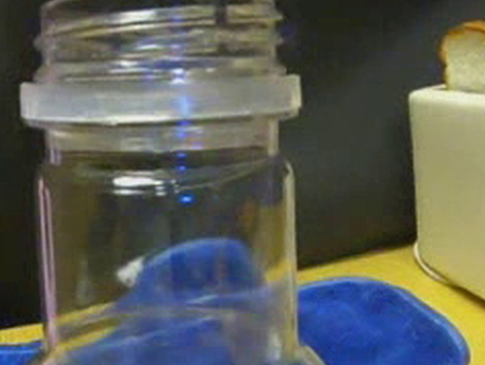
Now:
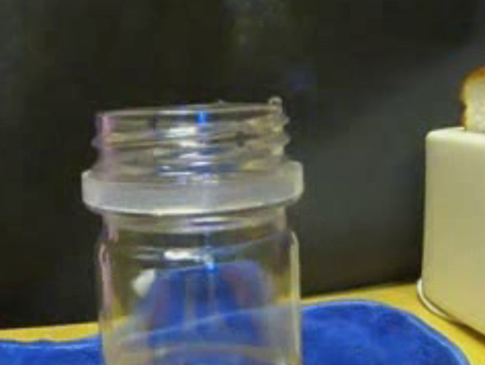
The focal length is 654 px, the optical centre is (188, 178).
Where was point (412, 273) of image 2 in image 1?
[407, 238]
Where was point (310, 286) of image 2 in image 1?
[305, 249]
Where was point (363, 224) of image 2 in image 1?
[353, 189]
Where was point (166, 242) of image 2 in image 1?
moved
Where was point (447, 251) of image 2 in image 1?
[439, 216]
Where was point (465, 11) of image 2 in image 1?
out of view
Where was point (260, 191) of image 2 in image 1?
moved
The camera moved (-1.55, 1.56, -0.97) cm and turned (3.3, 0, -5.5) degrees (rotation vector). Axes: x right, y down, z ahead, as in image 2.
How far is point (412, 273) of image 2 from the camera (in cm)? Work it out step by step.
Match in image 1: (407, 238)
Lens distortion: too large to triangulate
Depth: about 61.6 cm
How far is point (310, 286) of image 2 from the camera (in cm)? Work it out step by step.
Match in image 1: (305, 249)
Lens distortion: too large to triangulate
Depth: about 59.7 cm
